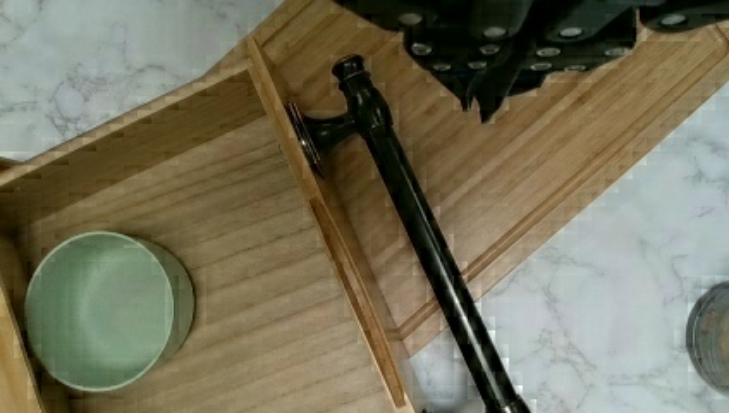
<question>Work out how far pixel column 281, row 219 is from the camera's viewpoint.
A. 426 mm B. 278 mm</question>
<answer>A</answer>
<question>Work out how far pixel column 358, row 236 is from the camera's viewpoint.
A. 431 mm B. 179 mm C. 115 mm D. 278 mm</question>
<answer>A</answer>
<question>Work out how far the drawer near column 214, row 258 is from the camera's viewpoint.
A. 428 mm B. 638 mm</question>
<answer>A</answer>
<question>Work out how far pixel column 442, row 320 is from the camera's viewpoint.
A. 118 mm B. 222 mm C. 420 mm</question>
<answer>C</answer>
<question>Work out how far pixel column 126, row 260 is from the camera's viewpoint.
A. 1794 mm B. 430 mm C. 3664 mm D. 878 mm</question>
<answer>B</answer>
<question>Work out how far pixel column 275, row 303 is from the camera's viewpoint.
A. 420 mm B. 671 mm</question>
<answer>A</answer>
